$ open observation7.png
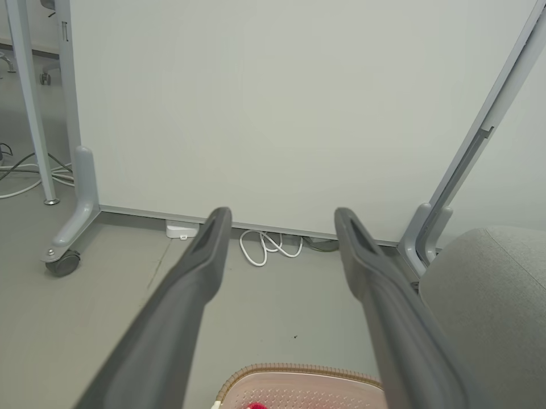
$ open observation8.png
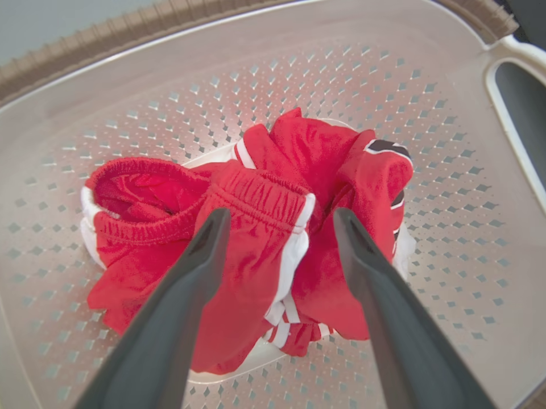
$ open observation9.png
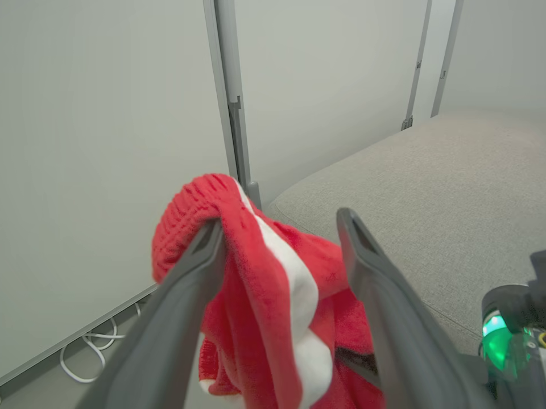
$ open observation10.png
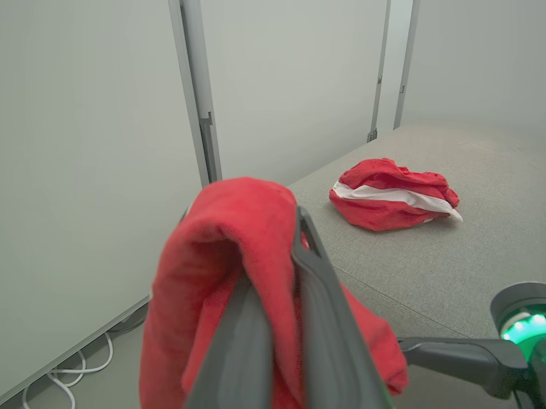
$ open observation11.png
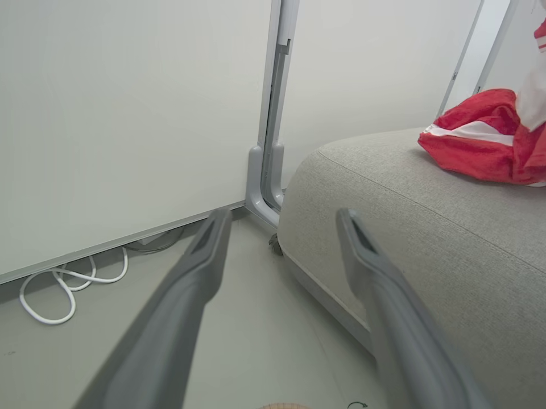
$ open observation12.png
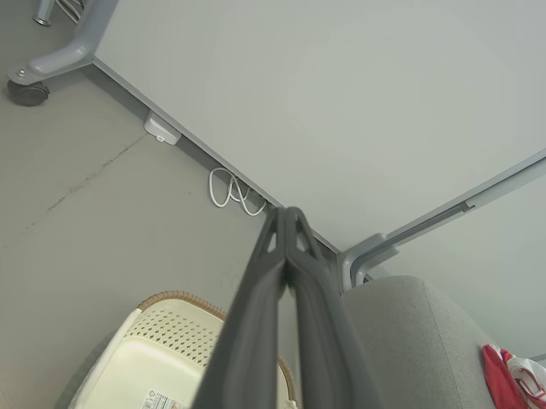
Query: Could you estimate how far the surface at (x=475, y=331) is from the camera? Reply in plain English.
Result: 0.597 meters.
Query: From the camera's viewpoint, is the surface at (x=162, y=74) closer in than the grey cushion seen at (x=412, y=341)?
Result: no
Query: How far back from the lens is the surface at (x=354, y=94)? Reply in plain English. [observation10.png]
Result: 1.223 meters, roughly.
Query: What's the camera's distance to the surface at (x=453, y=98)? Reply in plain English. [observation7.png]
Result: 0.647 meters, roughly.
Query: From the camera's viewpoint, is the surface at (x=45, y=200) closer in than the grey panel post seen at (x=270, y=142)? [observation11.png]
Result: yes
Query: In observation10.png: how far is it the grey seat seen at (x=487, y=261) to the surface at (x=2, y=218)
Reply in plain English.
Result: ~0.791 meters
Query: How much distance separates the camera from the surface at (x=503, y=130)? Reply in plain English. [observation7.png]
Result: 0.691 meters, roughly.
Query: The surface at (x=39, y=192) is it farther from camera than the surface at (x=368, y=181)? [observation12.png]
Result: no
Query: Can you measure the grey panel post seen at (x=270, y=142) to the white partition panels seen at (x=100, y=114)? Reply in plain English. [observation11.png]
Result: Roughly 0.401 meters.
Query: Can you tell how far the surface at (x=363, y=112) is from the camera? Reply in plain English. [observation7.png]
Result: It's 0.660 meters away.
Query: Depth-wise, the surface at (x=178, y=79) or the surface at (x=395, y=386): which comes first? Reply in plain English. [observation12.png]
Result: The surface at (x=395, y=386), it seems.
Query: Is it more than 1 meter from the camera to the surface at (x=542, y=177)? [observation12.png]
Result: no
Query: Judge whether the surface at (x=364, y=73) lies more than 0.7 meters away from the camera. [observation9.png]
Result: yes
